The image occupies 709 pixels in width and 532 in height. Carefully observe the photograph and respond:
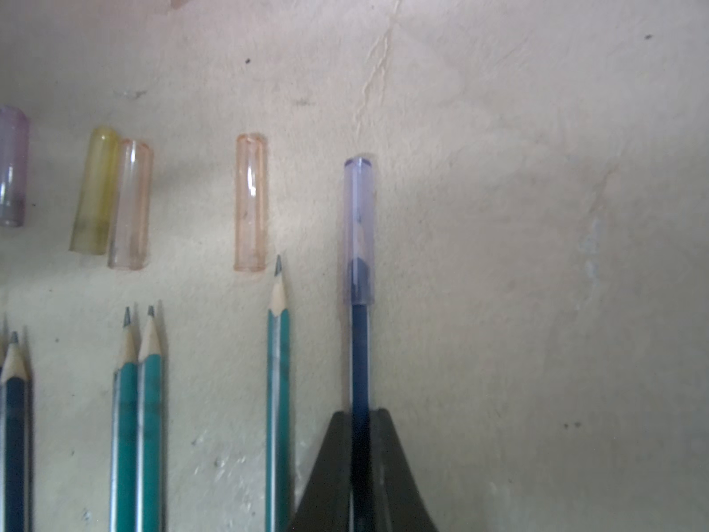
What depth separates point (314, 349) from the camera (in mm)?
106

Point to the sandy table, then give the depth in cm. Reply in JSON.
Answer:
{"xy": [585, 231], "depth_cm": 10.1}

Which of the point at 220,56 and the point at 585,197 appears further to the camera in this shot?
the point at 220,56

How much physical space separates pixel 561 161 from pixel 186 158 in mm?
144

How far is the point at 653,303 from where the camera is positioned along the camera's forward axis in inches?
3.77

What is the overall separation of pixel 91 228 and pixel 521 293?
16.3 cm

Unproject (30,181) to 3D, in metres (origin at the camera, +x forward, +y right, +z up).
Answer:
(0.132, -0.140, 0.034)

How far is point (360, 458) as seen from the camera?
9.6 centimetres

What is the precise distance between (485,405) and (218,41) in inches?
6.70

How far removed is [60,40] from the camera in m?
0.140

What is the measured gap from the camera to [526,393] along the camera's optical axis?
0.317 feet

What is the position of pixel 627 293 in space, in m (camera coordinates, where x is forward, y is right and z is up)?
(0.097, 0.090, -0.008)

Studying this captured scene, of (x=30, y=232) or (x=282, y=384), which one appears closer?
(x=282, y=384)

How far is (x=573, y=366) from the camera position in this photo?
96 mm

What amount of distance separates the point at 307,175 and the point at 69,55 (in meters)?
0.128

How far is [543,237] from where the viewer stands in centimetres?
10.3

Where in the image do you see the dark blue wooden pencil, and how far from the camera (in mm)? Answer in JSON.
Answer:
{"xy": [360, 359], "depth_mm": 102}

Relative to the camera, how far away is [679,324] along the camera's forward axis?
94 millimetres

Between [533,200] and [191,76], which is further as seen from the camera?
[191,76]
